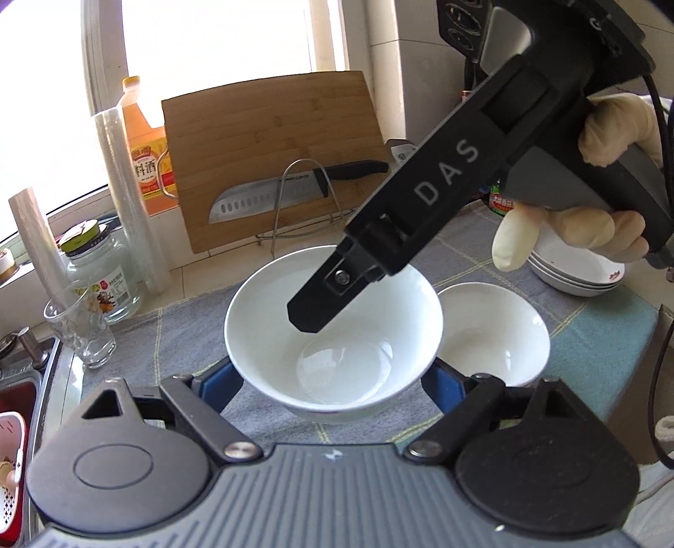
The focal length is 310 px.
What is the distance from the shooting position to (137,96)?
0.38 m

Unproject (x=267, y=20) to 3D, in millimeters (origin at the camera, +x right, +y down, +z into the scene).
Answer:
(-143, -562, 493)

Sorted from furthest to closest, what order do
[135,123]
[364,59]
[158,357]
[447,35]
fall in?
[364,59] > [135,123] > [158,357] > [447,35]

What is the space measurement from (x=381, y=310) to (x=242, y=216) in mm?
336

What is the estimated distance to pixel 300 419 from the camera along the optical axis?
0.26 m

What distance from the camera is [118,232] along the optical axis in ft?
1.32

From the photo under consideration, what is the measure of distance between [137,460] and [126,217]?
1.470 ft

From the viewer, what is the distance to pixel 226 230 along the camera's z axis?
443 mm

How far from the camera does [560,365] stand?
10.45 inches

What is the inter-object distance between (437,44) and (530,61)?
0.66 meters

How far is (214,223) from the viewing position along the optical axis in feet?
1.42

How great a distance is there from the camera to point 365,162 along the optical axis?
19.16 inches

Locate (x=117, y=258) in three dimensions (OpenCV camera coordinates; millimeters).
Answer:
(-321, -36, 389)

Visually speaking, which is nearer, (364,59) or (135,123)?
(135,123)

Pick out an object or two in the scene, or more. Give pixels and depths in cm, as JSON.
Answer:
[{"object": "white bowl", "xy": [332, 337], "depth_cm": 18.0}]

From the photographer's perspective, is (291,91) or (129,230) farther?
(291,91)

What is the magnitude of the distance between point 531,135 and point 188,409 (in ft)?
0.39

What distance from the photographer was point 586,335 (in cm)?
28.8
